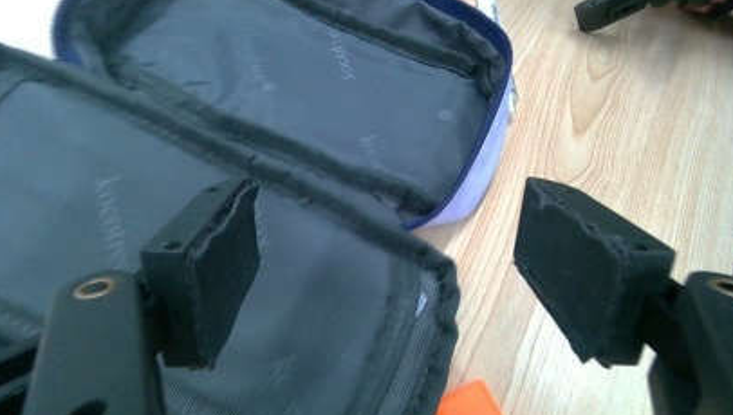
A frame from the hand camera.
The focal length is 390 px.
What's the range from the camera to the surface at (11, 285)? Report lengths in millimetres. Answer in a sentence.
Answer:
The camera sees the surface at (11, 285) at a depth of 135 mm.
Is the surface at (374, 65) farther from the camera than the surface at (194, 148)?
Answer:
Yes
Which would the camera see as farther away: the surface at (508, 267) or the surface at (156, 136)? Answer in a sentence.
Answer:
Seen from the camera, of the surface at (508, 267) and the surface at (156, 136) the further one is the surface at (508, 267).
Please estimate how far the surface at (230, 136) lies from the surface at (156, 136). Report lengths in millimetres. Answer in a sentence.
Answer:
Going straight from the surface at (230, 136) to the surface at (156, 136) covers 44 mm.
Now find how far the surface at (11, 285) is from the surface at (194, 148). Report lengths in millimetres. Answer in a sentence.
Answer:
The distance separating the surface at (194, 148) and the surface at (11, 285) is roughly 78 mm.
